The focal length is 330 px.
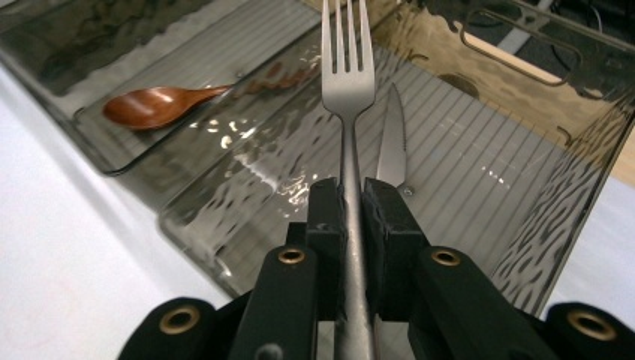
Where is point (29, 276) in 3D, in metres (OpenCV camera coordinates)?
(-0.192, 0.065, 0.216)

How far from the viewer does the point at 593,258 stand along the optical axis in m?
0.208

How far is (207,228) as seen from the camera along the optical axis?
19.5 centimetres

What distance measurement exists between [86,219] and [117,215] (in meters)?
0.023

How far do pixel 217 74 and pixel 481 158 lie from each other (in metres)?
0.235

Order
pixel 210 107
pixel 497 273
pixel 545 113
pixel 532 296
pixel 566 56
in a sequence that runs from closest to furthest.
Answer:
1. pixel 532 296
2. pixel 210 107
3. pixel 497 273
4. pixel 566 56
5. pixel 545 113

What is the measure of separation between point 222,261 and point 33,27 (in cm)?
22.3

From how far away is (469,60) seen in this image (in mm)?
272

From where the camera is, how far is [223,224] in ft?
0.684

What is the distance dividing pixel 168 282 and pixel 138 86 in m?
0.184

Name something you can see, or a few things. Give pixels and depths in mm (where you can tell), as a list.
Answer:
- fork [346,83]
- knife [391,147]: 253 mm

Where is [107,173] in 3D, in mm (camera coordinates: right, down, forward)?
(-106, -3, 163)

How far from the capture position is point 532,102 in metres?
0.258

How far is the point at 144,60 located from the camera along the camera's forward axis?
0.297m

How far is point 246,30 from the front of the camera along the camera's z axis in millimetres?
321

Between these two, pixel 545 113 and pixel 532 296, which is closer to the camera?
pixel 532 296

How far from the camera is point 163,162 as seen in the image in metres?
0.180

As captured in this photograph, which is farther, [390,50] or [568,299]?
[390,50]
